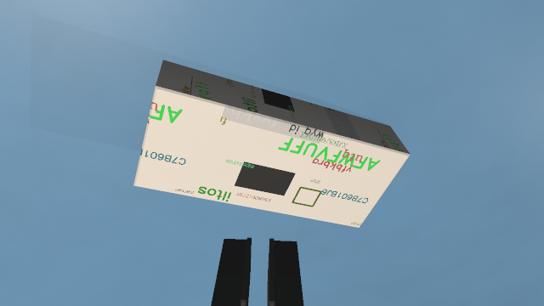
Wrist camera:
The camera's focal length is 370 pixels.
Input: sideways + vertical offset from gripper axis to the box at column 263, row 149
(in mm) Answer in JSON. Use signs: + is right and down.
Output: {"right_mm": 0, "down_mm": -9}
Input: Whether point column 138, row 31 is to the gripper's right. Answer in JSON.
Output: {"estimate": false}
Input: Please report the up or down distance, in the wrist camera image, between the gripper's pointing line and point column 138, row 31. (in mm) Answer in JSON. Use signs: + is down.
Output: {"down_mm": -61}
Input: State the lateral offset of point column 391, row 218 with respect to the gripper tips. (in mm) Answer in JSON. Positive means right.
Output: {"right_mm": 88}
